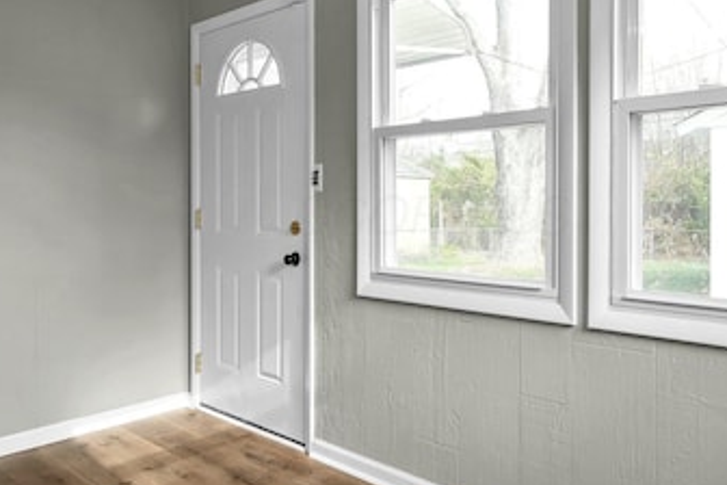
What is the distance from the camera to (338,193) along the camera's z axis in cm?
300

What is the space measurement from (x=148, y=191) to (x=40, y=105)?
2.27 feet

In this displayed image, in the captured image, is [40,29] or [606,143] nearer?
[606,143]

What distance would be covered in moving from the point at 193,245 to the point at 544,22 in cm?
247

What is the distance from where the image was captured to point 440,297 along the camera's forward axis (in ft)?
8.37

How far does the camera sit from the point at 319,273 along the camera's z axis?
10.2 ft

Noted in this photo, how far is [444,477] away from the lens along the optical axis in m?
2.58

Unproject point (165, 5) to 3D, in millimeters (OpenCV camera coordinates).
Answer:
(-1120, -1368, 3828)

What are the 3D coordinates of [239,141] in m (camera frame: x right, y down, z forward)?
(-0.65, -0.55, 3.57)

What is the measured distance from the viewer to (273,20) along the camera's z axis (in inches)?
131

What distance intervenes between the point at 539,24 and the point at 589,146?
516mm

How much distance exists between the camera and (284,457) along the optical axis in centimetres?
320

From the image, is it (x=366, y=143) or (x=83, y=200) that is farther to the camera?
(x=83, y=200)

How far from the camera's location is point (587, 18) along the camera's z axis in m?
2.03

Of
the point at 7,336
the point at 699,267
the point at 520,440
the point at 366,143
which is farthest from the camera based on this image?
the point at 7,336

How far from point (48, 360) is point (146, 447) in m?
0.66

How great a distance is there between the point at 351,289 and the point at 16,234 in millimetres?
1689

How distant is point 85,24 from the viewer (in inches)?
139

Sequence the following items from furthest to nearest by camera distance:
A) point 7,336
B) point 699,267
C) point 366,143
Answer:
point 7,336, point 366,143, point 699,267

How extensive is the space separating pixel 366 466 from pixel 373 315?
0.66m

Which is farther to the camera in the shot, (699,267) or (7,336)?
(7,336)

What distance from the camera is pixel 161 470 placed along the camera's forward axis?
311 centimetres

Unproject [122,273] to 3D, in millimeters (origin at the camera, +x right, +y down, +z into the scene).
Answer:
(-1290, 162, 3712)
